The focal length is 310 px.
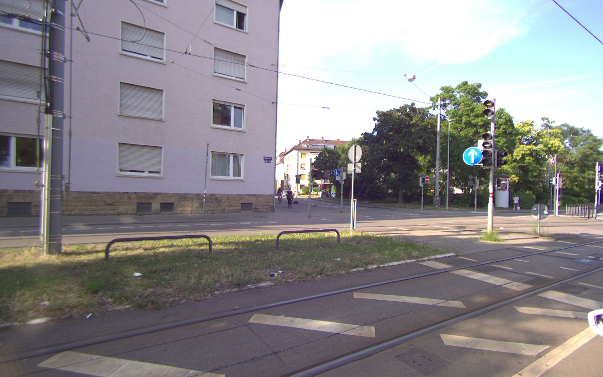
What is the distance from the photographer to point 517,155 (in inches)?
1653

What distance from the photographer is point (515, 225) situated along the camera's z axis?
577 inches

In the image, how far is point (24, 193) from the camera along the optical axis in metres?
13.3

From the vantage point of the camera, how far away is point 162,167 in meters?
16.3

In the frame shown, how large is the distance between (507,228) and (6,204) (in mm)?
20968

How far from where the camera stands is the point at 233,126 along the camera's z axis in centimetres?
1854

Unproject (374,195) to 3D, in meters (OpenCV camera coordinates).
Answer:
(9.79, 0.59, 42.57)

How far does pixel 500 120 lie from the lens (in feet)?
93.2

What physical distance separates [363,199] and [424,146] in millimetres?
10354

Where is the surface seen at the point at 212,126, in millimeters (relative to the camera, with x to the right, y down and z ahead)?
(-5217, -3524, 17745)

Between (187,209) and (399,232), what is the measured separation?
11.6 metres

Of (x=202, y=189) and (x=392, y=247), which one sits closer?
(x=392, y=247)

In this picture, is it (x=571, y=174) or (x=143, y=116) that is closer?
(x=143, y=116)

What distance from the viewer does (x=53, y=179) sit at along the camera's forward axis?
6404 mm

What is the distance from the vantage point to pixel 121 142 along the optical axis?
50.4 feet

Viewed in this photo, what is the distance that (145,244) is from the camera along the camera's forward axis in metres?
7.38

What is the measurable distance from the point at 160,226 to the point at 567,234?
50.0ft

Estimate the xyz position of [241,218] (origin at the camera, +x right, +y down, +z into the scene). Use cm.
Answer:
(-317, 135, 1565)

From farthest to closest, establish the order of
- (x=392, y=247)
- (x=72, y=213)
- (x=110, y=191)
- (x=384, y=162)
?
(x=384, y=162) > (x=110, y=191) > (x=72, y=213) > (x=392, y=247)

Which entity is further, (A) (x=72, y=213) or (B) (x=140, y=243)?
(A) (x=72, y=213)

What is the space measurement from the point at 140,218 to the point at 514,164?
44.8m

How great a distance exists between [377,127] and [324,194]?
27.6m

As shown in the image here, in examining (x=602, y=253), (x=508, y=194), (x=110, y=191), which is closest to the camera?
(x=602, y=253)
